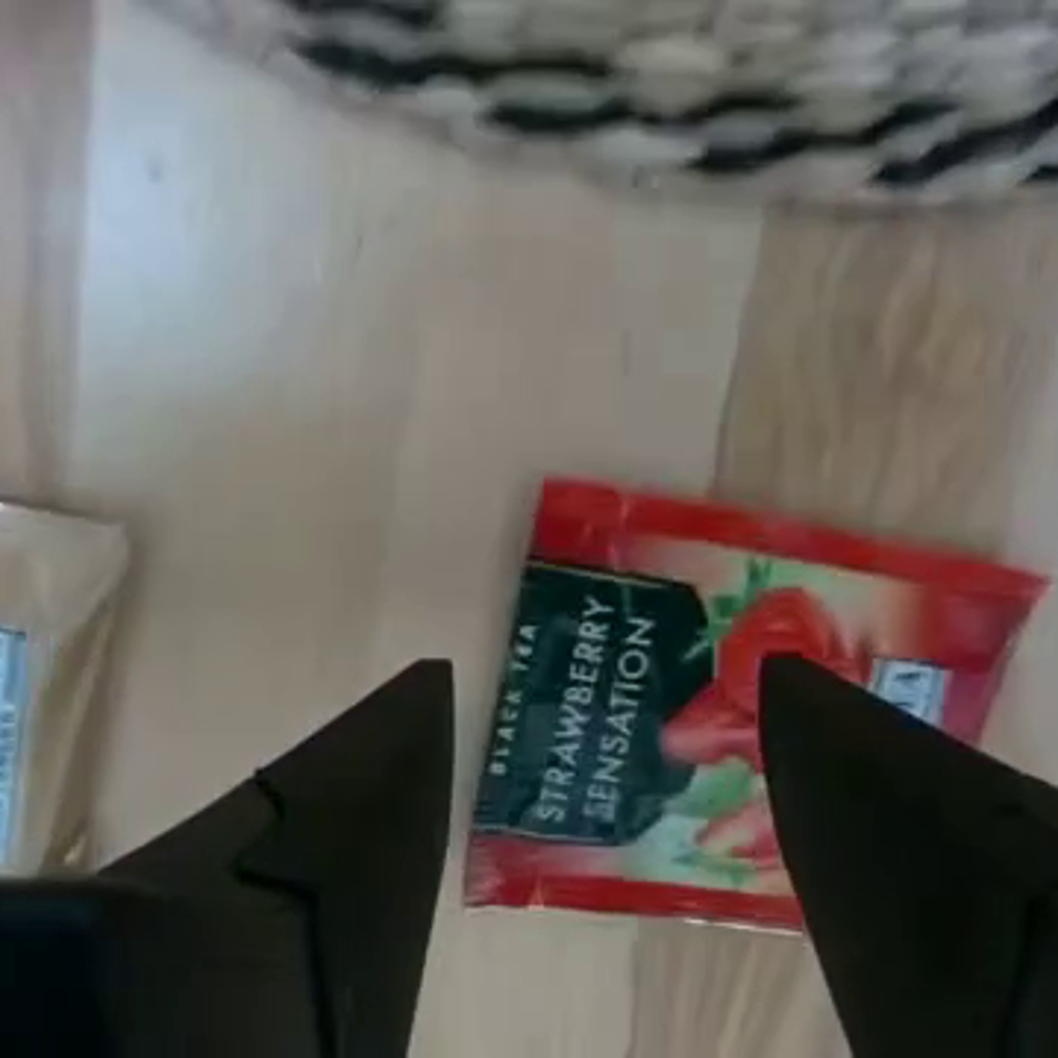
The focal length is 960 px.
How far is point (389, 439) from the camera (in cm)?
12.5
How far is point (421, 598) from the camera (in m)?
0.13
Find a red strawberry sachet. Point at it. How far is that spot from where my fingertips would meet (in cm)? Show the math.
Where the fingertips would meet: pixel (615, 706), depth ≈ 11.0 cm
Red strawberry sachet: pixel (680, 589), depth ≈ 13.2 cm
Forward = object depth − fingertip depth = 13.2 − 11.0 = 2.2 cm
Right of the fingertips ≈ 1.1 cm
Down from the fingertips ≈ -1.2 cm
Distance = √(forward² + right² + down²) = √(2.2² + 1.1² + (-1.2)²) = 2.7 cm
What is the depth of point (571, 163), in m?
0.12
